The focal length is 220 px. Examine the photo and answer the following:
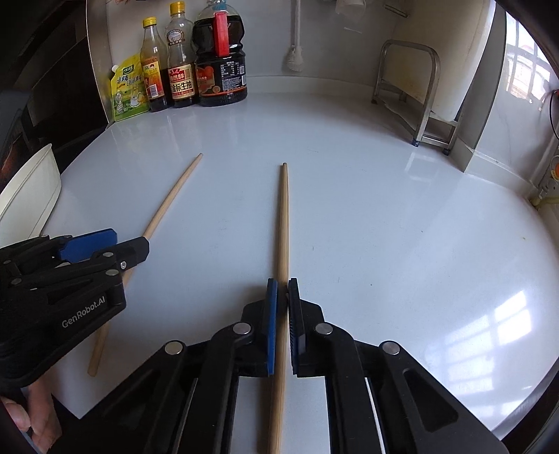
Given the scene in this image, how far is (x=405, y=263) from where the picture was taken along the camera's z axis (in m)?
0.142

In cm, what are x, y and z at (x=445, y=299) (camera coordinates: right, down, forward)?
(12.4, 4.6, 12.2)

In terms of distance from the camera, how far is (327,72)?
36.0 cm

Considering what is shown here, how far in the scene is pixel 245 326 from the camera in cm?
7.8

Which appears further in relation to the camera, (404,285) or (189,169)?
(189,169)

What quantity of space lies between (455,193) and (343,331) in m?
0.247

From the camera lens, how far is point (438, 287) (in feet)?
0.421

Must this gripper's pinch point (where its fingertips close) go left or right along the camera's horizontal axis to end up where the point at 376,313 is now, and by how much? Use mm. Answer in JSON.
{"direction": "right", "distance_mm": 59}

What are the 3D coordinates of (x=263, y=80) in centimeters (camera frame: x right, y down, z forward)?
(-3.9, -34.9, 38.2)

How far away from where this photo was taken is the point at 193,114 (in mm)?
328

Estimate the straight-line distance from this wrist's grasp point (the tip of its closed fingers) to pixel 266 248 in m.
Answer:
0.038

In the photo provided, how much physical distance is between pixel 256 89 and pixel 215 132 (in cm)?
22.9

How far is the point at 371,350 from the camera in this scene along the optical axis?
6.9 centimetres

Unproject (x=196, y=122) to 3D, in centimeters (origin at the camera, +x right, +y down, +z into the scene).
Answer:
(-14.0, -19.3, 30.0)

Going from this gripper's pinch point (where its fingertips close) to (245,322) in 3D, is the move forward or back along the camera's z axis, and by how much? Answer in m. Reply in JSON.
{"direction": "back", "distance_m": 0.049}

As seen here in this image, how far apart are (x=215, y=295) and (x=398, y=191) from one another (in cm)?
19.3

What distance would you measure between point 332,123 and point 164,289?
310 millimetres

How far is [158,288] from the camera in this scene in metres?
0.128

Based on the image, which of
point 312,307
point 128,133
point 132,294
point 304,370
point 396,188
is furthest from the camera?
point 128,133

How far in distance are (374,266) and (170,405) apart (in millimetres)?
142

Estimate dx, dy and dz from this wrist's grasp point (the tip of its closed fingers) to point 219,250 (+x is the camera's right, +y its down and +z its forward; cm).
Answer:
(-4.5, -2.8, 1.9)

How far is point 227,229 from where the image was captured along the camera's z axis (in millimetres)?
160

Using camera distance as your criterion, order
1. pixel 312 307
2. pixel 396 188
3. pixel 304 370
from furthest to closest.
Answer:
1. pixel 396 188
2. pixel 312 307
3. pixel 304 370

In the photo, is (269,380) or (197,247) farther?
(197,247)

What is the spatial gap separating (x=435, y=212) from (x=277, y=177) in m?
0.166

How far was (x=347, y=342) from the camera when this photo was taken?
2.71 inches

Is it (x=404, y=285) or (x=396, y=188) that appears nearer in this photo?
(x=404, y=285)
